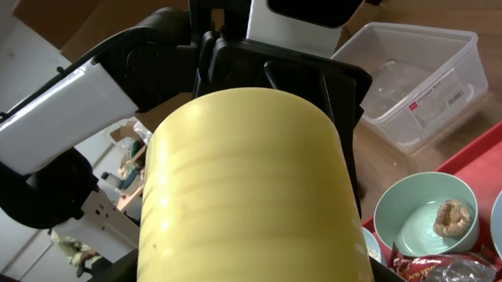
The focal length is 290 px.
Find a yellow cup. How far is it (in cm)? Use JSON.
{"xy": [252, 247], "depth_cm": 6.1}
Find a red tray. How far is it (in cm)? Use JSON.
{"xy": [498, 155], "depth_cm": 37.4}
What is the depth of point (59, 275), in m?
2.701
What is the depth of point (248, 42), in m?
0.141
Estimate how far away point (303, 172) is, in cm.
7.2
